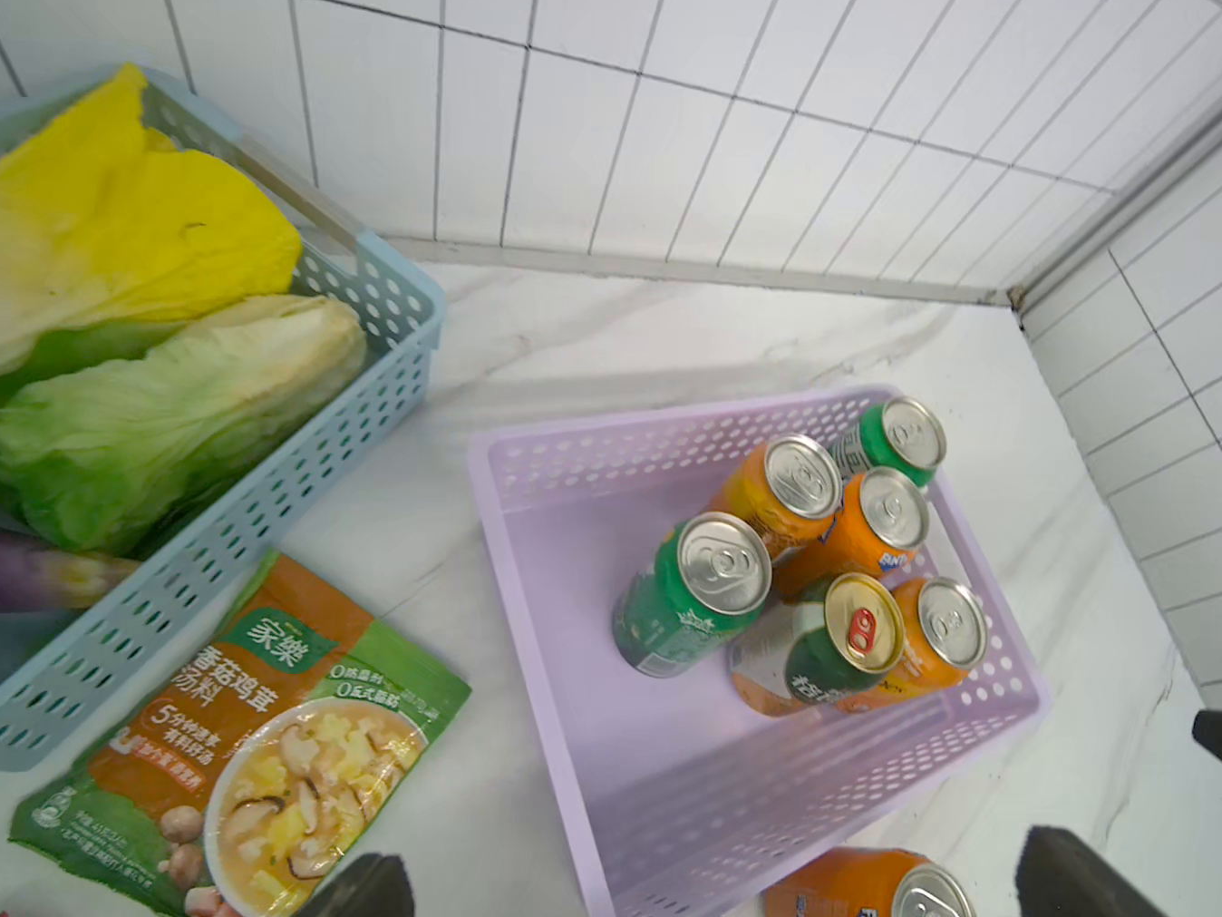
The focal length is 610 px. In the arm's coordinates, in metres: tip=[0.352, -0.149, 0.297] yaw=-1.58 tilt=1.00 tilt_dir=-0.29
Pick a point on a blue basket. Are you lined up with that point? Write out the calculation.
Blue basket: pixel (24, 719)
Where the gripper would land, going straight down: (468, 863)
Error right in the image ≈ -0.183 m
Error up in the image ≈ 0.048 m
Image right, in the arm's axes = (cos(yaw), sin(yaw)) = (cos(-1.58), sin(-1.58)) = (-0.009, -1.000)
Image up, in the arm's axes = (-sin(yaw), cos(yaw)) = (1.000, -0.009)
Move = error right × image right + error up × image up = -0.183 × (-0.009, -1.000) + 0.048 × (1.000, -0.009) = (0.050, 0.183) m
Target = tip + move = (0.352, -0.149) + (0.050, 0.183) = (0.402, 0.034) m
Distance to move = √(0.050² + 0.183²) = 0.190 m
Lined up (within 0.02 m)? 0.190 ≥ 0.02, so no
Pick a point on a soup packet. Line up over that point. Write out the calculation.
Soup packet: pixel (210, 810)
Where the gripper would land, going straight down: (468, 863)
Error right in the image ≈ -0.120 m
Error up in the image ≈ 0.021 m
Image right, in the arm's axes = (cos(yaw), sin(yaw)) = (cos(-1.58), sin(-1.58)) = (-0.009, -1.000)
Image up, in the arm's axes = (-sin(yaw), cos(yaw)) = (1.000, -0.009)
Move = error right × image right + error up × image up = -0.120 × (-0.009, -1.000) + 0.021 × (1.000, -0.009) = (0.022, 0.120) m
Target = tip + move = (0.352, -0.149) + (0.022, 0.120) = (0.374, -0.029) m
Distance to move = √(0.022² + 0.120²) = 0.122 m
Lined up before the move (within 0.02 m)? 0.122 ≥ 0.02, so no
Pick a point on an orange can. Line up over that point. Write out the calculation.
Orange can: pixel (876, 904)
Where the gripper would land, going straight down: (468, 863)
Error right in the image ≈ 0.177 m
Error up in the image ≈ -0.015 m
Image right, in the arm's axes = (cos(yaw), sin(yaw)) = (cos(-1.58), sin(-1.58)) = (-0.009, -1.000)
Image up, in the arm's axes = (-sin(yaw), cos(yaw)) = (1.000, -0.009)
Move = error right × image right + error up × image up = 0.177 × (-0.009, -1.000) + (-0.015) × (1.000, -0.009) = (-0.017, -0.177) m
Target = tip + move = (0.352, -0.149) + (-0.017, -0.177) = (0.335, -0.326) m
Distance to move = √((-0.017)² + (-0.177)²) = 0.178 m
Lined up before the move (within 0.02 m)? 0.178 ≥ 0.02, so no
